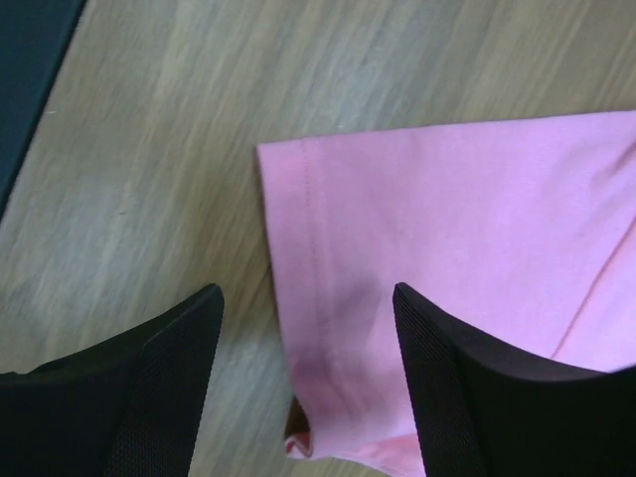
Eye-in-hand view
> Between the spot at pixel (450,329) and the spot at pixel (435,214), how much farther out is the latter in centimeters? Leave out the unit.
6.9
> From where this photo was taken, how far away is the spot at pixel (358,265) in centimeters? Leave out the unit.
16.4
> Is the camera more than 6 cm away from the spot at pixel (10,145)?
yes
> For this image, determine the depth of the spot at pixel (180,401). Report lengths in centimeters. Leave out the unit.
10.6
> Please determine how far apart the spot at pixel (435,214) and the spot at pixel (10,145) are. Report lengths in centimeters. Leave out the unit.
15.8
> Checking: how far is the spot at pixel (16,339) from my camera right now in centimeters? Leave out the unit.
14.2
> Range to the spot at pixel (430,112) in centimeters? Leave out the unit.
15.7
